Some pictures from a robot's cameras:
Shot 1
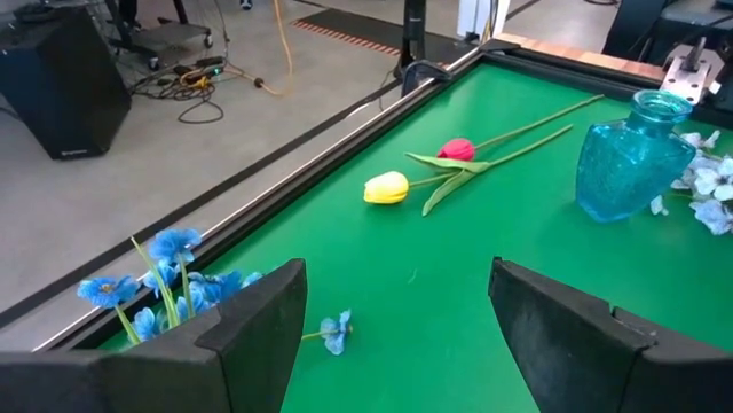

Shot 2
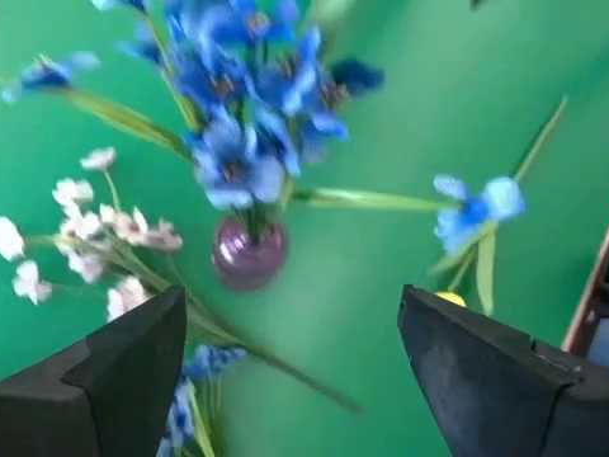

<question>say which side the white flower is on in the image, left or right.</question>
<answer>Left</answer>
